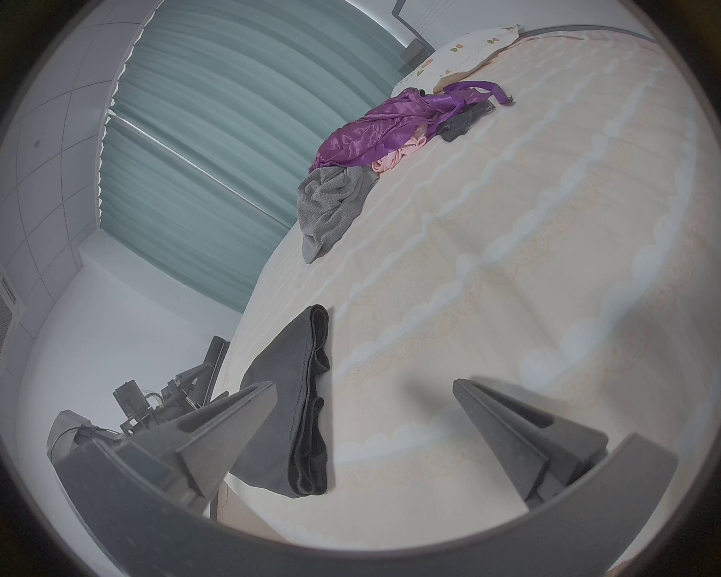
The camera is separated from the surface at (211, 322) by 85 inches.
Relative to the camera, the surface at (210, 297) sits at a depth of 90 inches.
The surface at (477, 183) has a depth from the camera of 6 inches.
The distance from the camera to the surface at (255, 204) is 59 inches.
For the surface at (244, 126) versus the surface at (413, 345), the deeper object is the surface at (244, 126).
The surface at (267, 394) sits 3 inches from the camera.
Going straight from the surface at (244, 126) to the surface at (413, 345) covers 71 inches.
